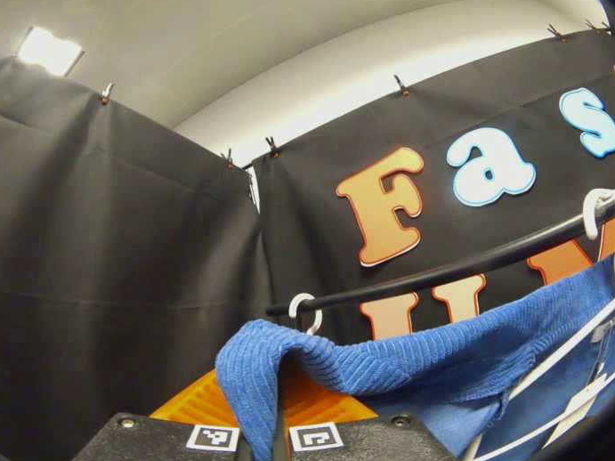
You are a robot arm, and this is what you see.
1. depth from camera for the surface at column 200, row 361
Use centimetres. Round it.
55 centimetres.
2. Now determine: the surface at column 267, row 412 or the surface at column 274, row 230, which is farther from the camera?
The surface at column 274, row 230.
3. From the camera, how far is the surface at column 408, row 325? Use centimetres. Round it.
65 centimetres.
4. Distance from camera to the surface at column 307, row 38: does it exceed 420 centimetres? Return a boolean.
False
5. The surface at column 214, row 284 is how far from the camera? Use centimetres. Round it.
70 centimetres.
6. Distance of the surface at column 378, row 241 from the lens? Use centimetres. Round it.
74 centimetres.
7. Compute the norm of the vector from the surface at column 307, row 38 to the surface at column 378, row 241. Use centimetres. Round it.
195 centimetres.
